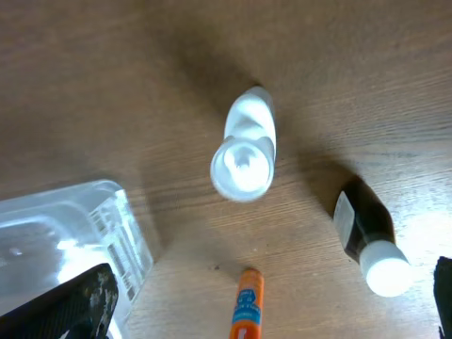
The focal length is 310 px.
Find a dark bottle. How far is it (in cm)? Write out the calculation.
Pixel: (363, 220)
Endpoints: (343, 249), (392, 229)
Size in the image = √((392 − 343)² + (249 − 229)²) = 53 px
Physical size ≈ 4.2 cm
Depth = focal length × physical size ÷ size in the image = 310 × 4.2 ÷ 53 = 24.6 cm
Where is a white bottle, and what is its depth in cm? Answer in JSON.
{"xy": [245, 154], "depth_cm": 14.5}
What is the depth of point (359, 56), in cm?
25.9
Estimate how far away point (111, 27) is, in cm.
26.1
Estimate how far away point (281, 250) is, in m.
0.321
